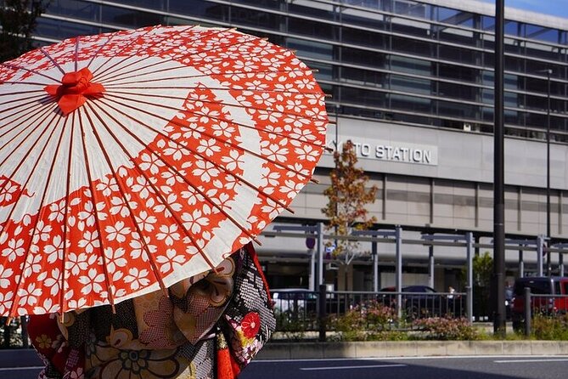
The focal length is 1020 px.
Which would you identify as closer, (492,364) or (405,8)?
(492,364)

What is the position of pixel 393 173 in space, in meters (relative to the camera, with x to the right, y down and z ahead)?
(7.06, -1.01, 65.44)

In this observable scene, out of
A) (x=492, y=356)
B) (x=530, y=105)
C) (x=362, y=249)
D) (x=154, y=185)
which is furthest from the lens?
(x=530, y=105)

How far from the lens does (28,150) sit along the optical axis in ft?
11.9

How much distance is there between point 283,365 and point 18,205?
1192 centimetres

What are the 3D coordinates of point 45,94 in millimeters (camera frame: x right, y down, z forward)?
(-885, -351, 3766)

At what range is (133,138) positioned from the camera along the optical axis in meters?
3.61

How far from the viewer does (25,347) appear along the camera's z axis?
50.7ft

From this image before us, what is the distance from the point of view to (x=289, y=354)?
16.8 meters

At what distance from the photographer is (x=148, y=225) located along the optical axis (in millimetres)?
3467

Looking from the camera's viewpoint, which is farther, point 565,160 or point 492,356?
point 565,160

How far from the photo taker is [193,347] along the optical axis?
3.62 meters

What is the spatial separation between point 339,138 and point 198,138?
5913 centimetres

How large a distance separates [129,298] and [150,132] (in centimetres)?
62

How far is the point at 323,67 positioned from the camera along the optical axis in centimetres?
6384

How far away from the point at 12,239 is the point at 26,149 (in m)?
0.35

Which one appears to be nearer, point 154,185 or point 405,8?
point 154,185

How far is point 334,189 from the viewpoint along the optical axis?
51.0 metres

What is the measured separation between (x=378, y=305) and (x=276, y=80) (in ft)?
50.8

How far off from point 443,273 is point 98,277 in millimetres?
63420

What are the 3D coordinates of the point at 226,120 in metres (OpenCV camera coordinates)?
(-0.22, -0.26, 3.82)

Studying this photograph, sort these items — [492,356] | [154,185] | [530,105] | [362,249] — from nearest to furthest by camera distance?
[154,185] → [492,356] → [362,249] → [530,105]

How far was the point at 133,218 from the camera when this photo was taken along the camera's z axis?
3.47 meters
